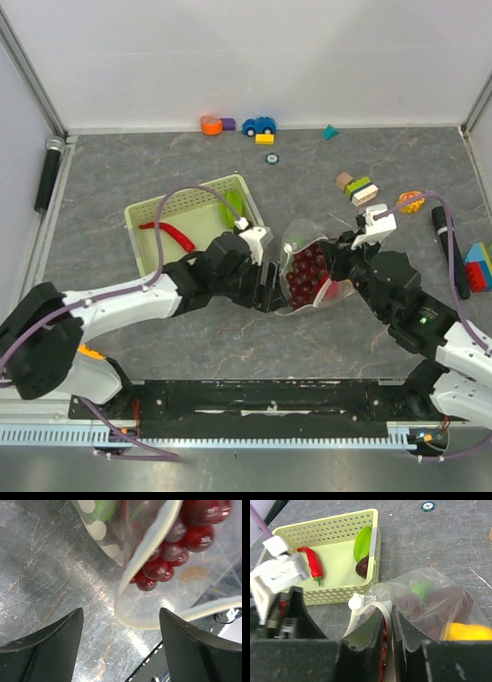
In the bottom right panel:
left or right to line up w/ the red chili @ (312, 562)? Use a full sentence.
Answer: Relative to my fingers, the red chili @ (312, 562) is on my left.
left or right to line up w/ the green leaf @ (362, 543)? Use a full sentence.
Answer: Relative to my fingers, the green leaf @ (362, 543) is on my left.
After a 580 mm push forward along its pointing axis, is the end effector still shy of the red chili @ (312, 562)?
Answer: No
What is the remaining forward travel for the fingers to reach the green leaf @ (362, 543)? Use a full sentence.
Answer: Along where the gripper points, the separation between its tips and the green leaf @ (362, 543) is 26.6 cm.
